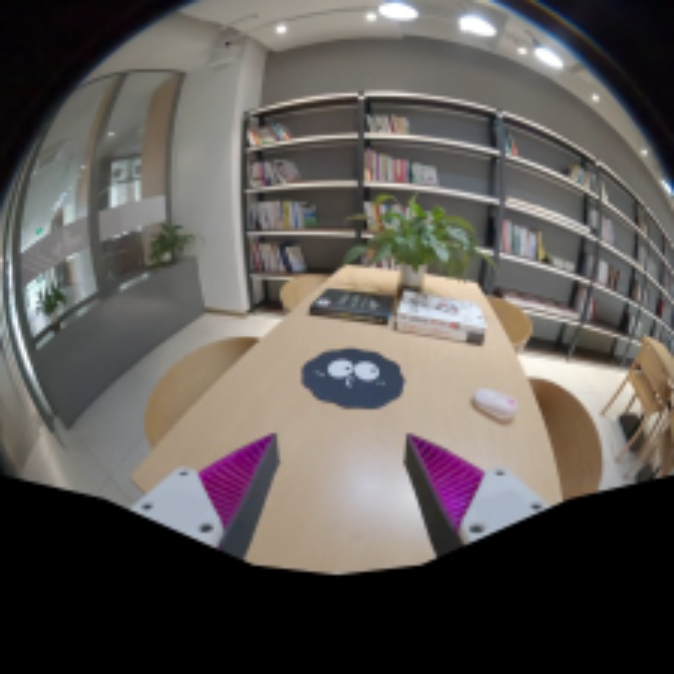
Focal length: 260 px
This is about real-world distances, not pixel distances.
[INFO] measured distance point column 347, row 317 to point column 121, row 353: 83.7 in
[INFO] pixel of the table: column 347, row 452
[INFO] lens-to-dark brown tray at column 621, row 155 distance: not in the image
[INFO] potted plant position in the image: column 419, row 233
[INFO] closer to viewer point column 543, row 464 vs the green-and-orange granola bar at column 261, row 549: not in this picture
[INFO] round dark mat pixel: column 353, row 377
